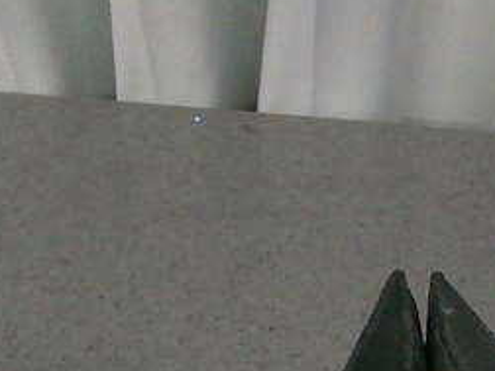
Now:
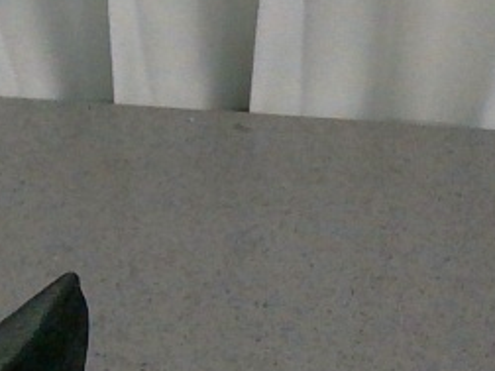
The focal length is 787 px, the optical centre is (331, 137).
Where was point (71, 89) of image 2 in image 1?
[72, 84]
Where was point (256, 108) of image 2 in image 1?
[264, 108]
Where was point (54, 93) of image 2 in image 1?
[54, 88]
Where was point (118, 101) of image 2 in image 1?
[121, 98]
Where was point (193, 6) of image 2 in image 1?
[199, 2]
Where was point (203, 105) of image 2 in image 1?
[209, 103]
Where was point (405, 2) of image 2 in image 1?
[423, 1]
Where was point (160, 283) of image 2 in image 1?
[160, 302]
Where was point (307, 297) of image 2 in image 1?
[315, 320]
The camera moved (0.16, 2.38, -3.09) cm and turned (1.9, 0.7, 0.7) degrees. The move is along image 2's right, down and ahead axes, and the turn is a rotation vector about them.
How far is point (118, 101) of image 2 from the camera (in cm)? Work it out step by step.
Match in image 1: (121, 98)
Lens distortion: small
Corrected for the turn = (121, 98) rotated by (-1.9, -0.7, -0.7) degrees = (111, 127)
Shift in y = 127 - 101 = 26 px
Pixels from centre = 127 - 137 = -10 px
Depth = (focal length * move down - pixels from centre * move ahead) / shift = (787 * 2.38 - (-10) * (-3.09)) / 26 = (1873.06 - 30.9) / 26 = 1842.16 / 26 = 70.9 cm
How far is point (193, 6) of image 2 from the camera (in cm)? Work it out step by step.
Match in image 1: (199, 2)
Lens distortion: small
Corrected for the turn = (199, 2) rotated by (-1.9, -0.7, -0.7) degrees = (188, 30)
Shift in y = 30 - 6 = 24 px
Pixels from centre = 30 - 137 = -107 px
Depth = (focal length * move down - pixels from centre * move ahead) / shift = (787 * 2.38 - (-107) * (-3.09)) / 24 = (1873.06 - 330.63) / 24 = 1542.43 / 24 = 64.3 cm
